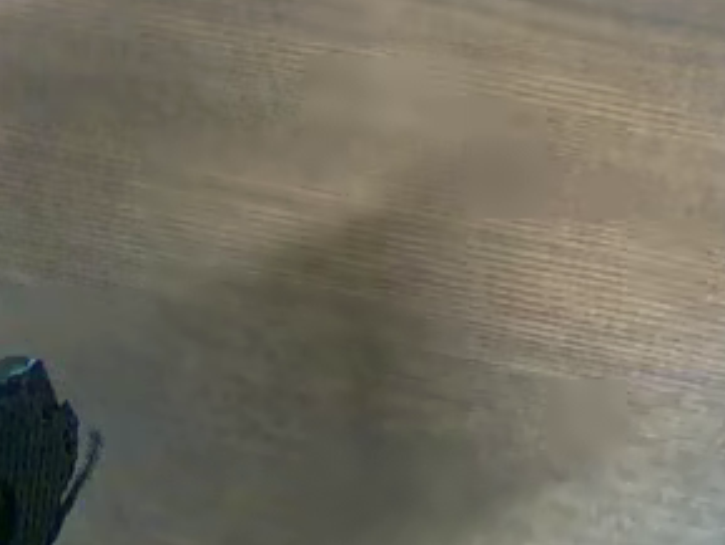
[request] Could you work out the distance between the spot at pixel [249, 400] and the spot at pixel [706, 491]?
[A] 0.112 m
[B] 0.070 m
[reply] A
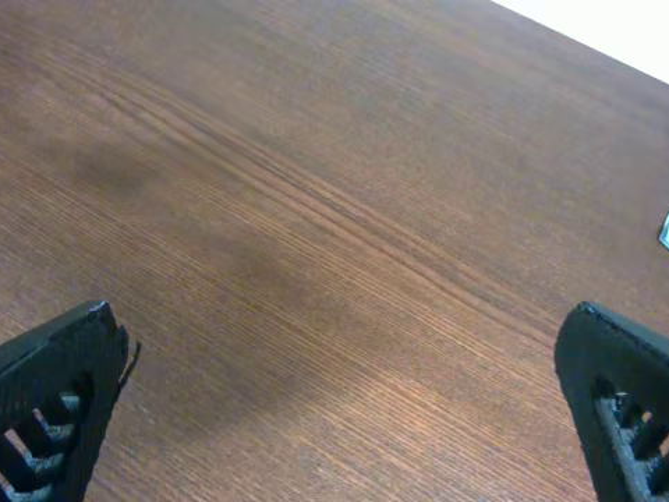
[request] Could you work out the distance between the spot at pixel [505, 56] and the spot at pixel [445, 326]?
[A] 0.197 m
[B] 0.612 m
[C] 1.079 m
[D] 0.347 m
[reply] D
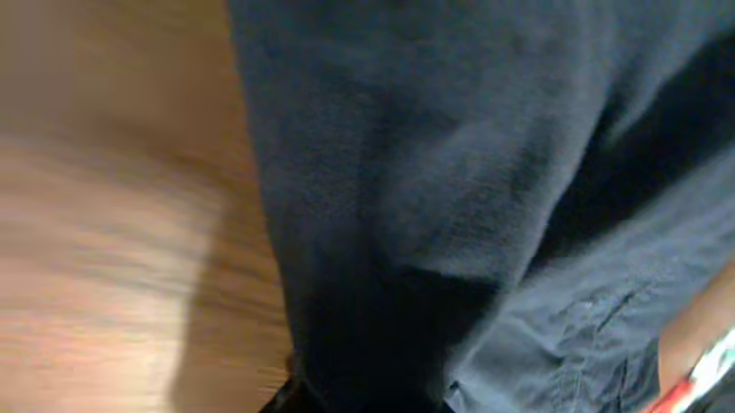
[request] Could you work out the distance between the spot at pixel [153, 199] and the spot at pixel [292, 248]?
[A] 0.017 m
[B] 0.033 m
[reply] B
